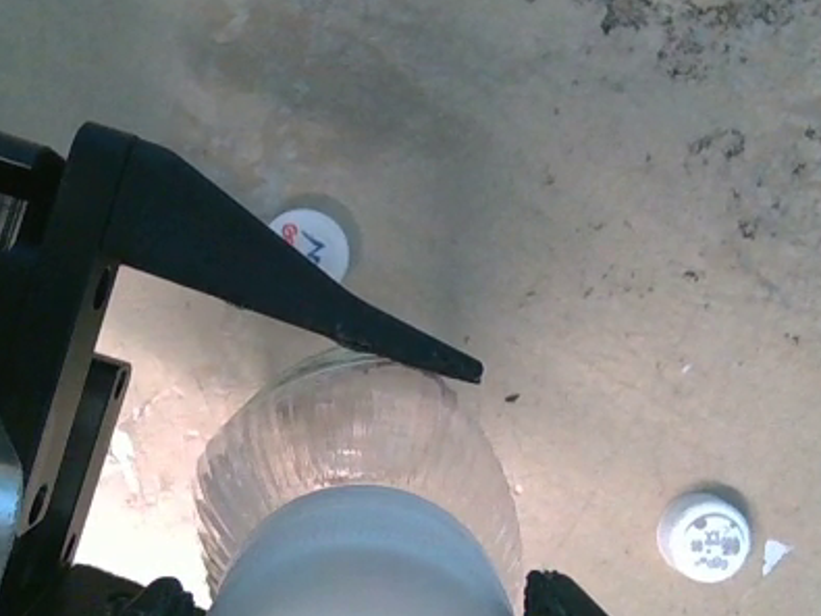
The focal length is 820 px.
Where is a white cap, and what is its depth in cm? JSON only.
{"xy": [703, 531], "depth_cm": 28.5}
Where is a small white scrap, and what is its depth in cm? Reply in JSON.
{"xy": [776, 552], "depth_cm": 29.8}
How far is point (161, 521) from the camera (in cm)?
29.7
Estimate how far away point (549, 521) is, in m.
0.298
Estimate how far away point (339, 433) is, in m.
0.153
